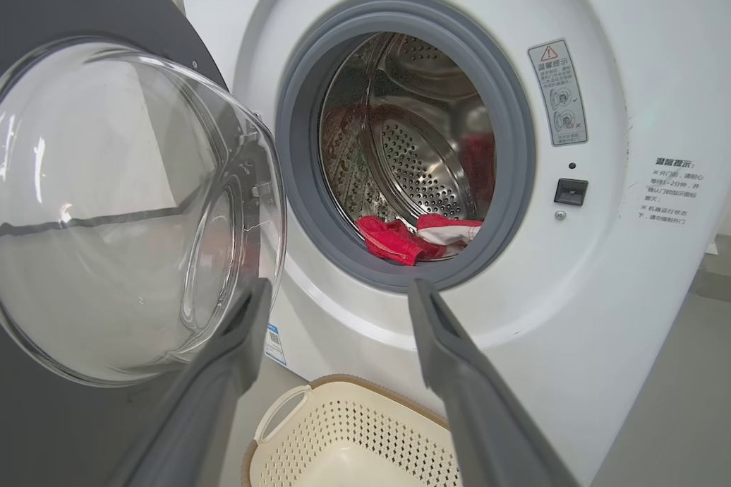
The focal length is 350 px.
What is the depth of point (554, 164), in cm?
29.8
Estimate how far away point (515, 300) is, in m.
0.371
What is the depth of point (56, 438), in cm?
22.9
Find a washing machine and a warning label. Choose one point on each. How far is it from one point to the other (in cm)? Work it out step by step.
Washing machine: pixel (606, 75), depth ≈ 24.4 cm
Warning label: pixel (550, 55), depth ≈ 26.7 cm
Offset in the image plane ≈ 3.9 cm
Depth offset = 26.7 - 24.4 = 2.3 cm
Straight-line distance = √(offset in the image plane² + depth offset²) = √(3.9² + 2.3²) = 4.5 cm
